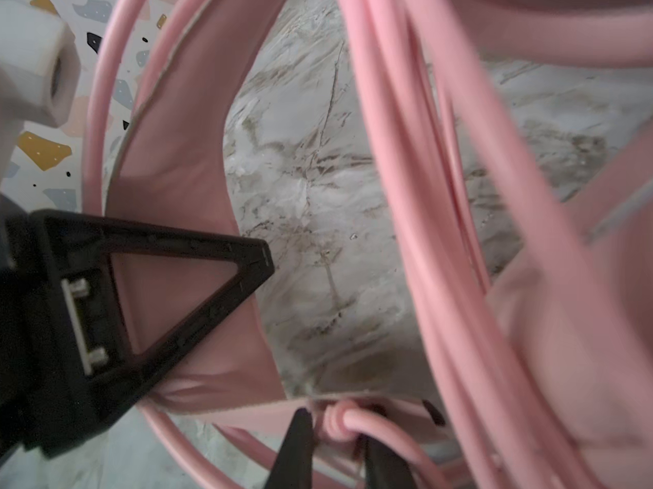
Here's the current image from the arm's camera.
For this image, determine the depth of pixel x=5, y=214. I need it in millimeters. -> Its depth is about 88 mm.
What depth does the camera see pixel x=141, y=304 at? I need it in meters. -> I'd estimate 0.127 m.
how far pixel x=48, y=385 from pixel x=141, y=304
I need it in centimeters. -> It comes to 3.4 cm.
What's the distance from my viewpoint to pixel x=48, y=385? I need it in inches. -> About 4.0 in.
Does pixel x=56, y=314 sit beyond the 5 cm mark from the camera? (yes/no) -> yes
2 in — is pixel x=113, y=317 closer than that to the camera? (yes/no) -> no
